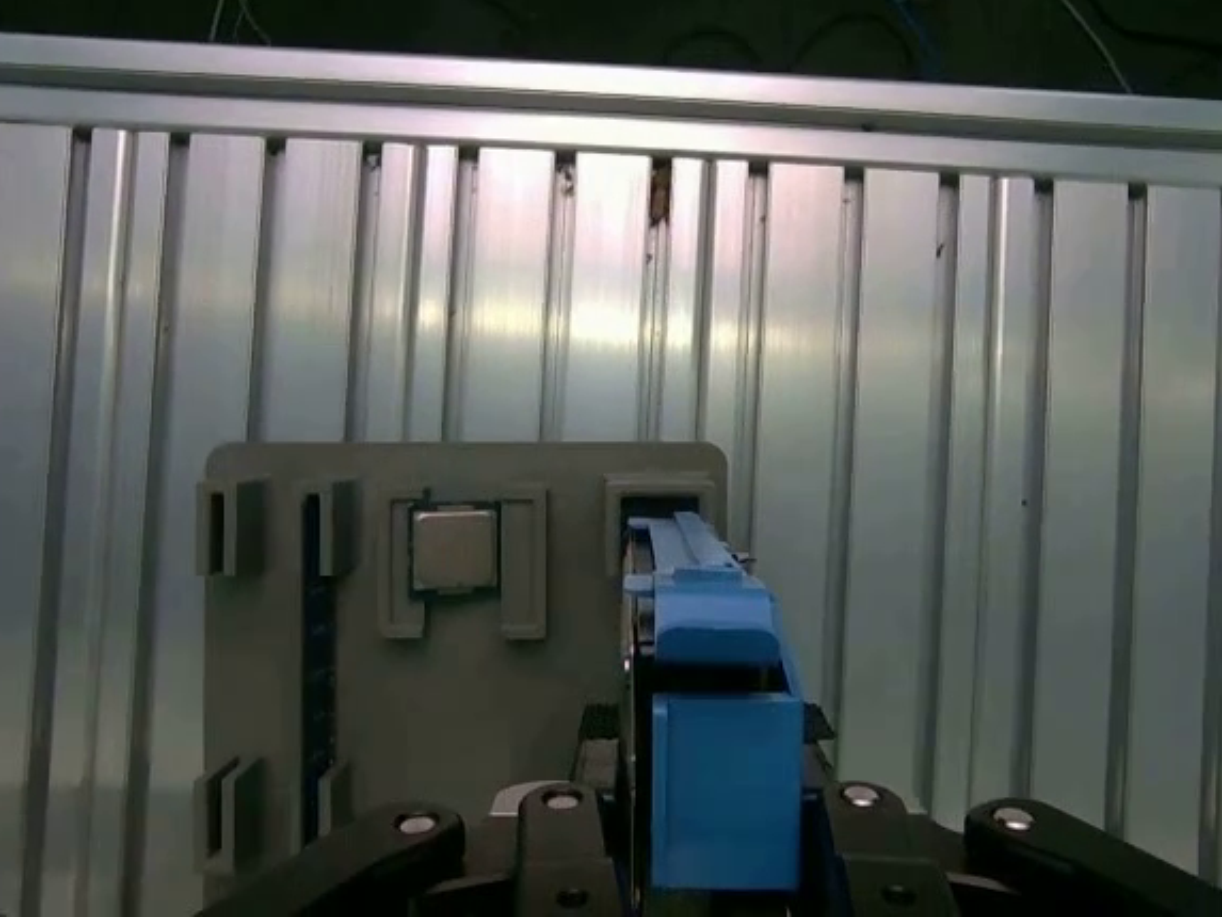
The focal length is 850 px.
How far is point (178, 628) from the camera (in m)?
0.342
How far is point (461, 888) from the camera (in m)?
0.099
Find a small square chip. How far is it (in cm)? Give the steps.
Location: (453, 547)
Endpoints: (455, 506), (455, 593)
Size in the image = 593 - 506 = 87 px
Real size ≈ 3.4 cm
Depth = focal length × real size / size in the image = 850 × 3.4 / 87 = 33.2 cm
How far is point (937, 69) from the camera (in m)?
1.208
